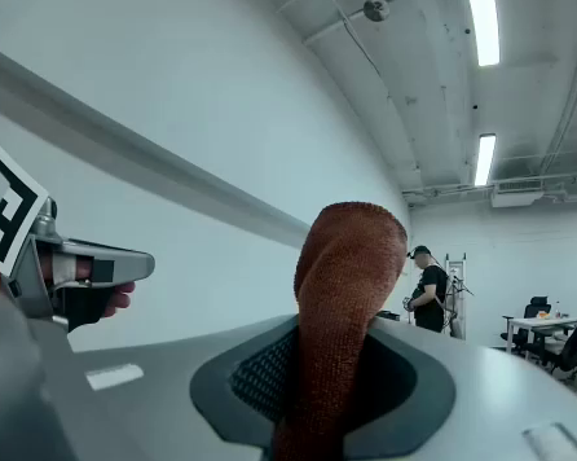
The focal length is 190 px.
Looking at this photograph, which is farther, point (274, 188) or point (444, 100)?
point (444, 100)

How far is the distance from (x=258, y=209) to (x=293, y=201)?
22.4cm

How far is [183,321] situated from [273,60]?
170.9cm

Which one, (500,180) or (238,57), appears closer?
(238,57)

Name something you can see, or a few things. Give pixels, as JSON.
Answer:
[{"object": "reddish-brown cloth", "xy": [331, 334]}]

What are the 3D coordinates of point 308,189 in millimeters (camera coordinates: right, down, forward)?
(137, -290, 1366)

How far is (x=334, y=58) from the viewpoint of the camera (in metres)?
1.56

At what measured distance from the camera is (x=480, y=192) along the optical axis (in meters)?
2.64

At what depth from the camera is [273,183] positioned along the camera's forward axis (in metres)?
1.15

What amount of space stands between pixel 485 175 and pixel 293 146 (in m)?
2.80

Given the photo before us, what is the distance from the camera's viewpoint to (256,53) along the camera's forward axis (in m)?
1.06

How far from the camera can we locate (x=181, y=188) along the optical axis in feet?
2.99

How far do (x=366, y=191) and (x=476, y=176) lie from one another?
6.007 feet

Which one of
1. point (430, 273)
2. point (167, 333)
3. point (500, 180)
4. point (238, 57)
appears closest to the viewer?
point (167, 333)

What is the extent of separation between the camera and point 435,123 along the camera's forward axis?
1.94 m

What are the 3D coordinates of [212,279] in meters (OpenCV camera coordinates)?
(-0.389, 0.245, 0.990)

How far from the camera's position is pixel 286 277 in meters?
1.35

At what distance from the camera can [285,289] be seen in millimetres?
1338
